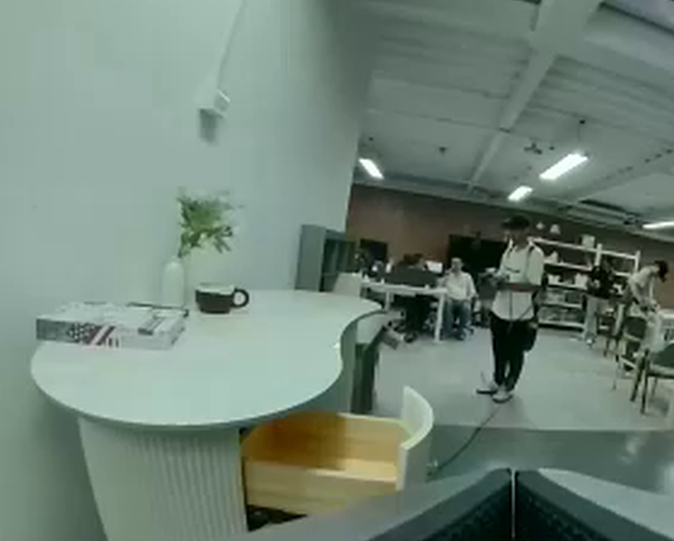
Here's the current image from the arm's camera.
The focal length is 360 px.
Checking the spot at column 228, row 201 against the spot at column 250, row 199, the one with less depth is the spot at column 228, row 201.
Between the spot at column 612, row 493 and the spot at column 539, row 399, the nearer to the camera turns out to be the spot at column 612, row 493.
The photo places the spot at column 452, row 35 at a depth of 2.44 meters.
